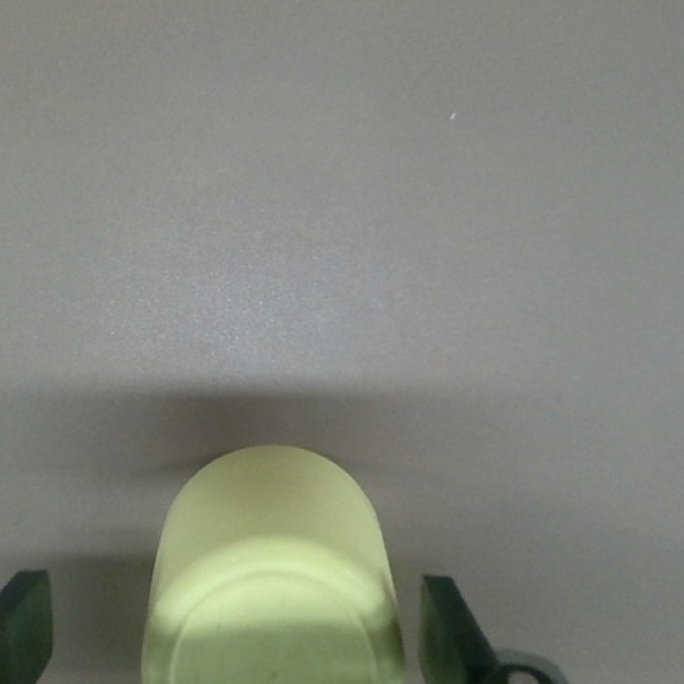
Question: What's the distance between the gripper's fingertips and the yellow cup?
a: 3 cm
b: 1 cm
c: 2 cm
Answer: a

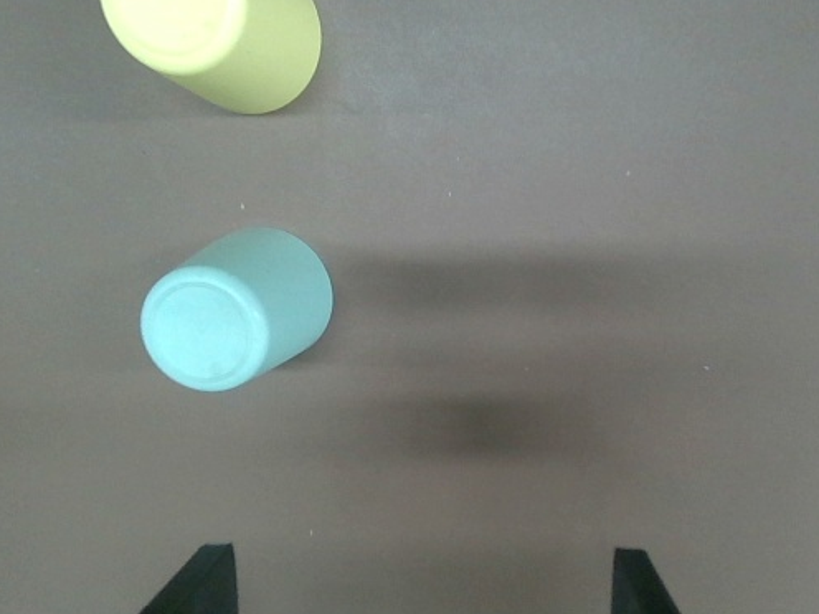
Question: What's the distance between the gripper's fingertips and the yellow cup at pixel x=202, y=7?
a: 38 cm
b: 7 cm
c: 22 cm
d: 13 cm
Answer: c

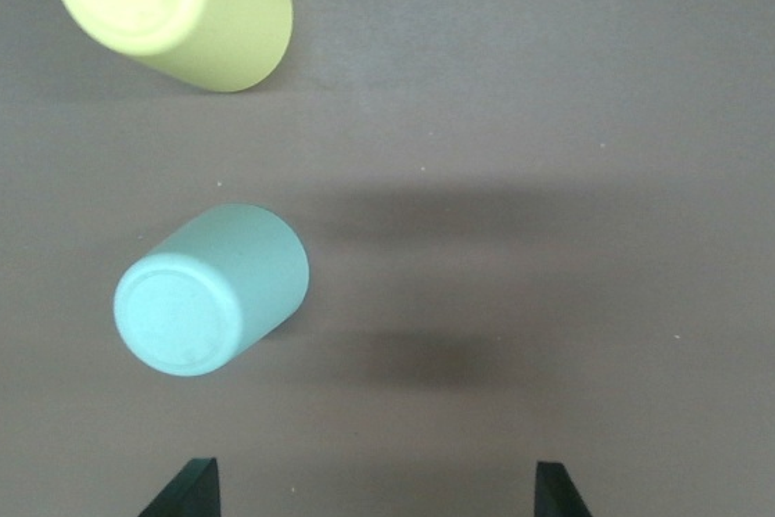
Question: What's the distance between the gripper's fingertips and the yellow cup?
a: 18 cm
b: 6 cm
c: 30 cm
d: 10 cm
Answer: a

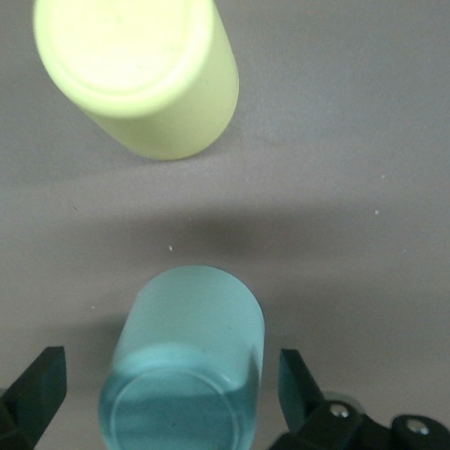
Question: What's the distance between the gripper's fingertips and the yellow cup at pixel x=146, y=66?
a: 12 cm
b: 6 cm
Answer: a

